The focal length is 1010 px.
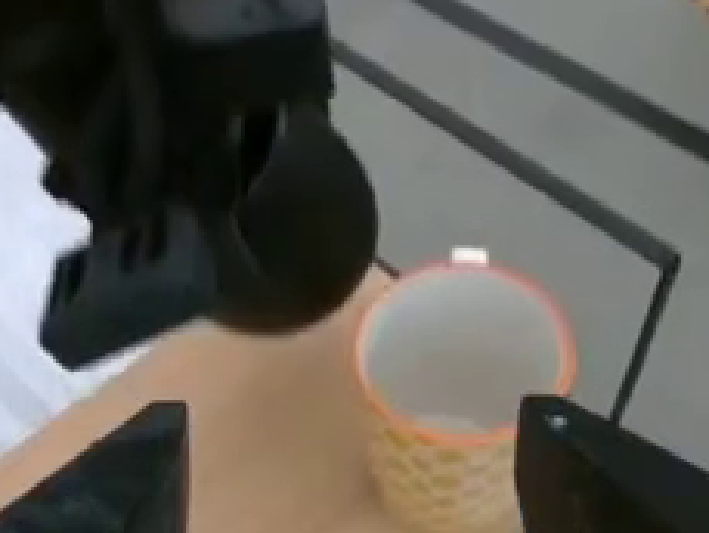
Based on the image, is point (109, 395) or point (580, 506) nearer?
point (580, 506)

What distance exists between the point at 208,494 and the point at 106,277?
8.10 inches

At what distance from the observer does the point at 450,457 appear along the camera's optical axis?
0.373 metres

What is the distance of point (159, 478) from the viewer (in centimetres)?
8.3

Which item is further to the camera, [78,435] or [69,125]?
[78,435]

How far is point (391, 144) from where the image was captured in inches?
76.20

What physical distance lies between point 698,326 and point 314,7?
1450mm

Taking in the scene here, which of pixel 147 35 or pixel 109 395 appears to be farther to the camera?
pixel 109 395

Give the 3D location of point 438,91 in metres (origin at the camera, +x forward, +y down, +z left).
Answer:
(2.036, -0.351, -0.161)

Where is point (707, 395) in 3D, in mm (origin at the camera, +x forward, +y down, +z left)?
(1569, 194, -527)

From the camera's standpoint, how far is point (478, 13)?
2204mm

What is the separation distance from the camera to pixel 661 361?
160.7 cm

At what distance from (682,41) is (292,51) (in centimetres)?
195.8

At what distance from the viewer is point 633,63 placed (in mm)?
2080

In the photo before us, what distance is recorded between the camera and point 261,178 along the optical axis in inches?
14.98

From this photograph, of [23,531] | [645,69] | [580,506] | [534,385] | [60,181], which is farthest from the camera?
[645,69]

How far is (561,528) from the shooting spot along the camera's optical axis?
0.311 ft

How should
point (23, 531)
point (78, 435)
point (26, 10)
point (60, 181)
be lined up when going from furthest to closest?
1. point (78, 435)
2. point (60, 181)
3. point (26, 10)
4. point (23, 531)

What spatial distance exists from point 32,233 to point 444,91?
1.485 m

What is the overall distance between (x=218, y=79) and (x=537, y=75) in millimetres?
1816

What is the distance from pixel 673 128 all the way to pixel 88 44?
179.3cm

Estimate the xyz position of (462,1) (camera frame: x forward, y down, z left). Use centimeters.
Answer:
(223.0, -58.1, -23.1)

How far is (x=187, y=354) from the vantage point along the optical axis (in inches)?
20.51
